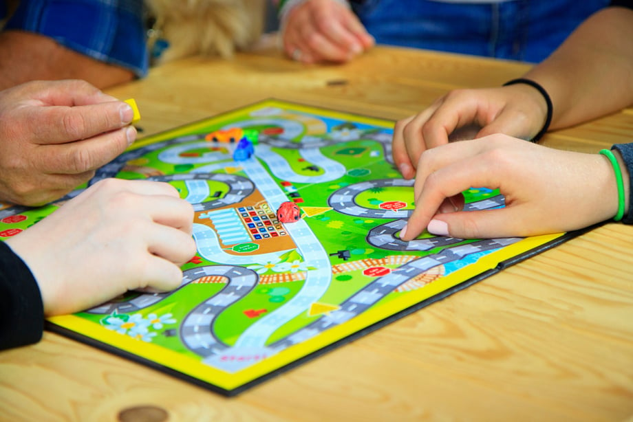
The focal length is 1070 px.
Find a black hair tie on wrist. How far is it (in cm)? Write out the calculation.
Position in the image: (546, 102)
Edges: (523, 78), (548, 128)
Apparent span = sqrt((548 - 523)**2 + (128 - 78)**2) = 56 px
Physical span ~ 5.0 cm
Distance = focal length * physical span / apparent span = 1070 * 5.0 / 56 = 95.5 cm
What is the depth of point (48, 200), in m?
0.865
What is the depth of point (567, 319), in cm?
68.3
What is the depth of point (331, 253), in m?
0.752
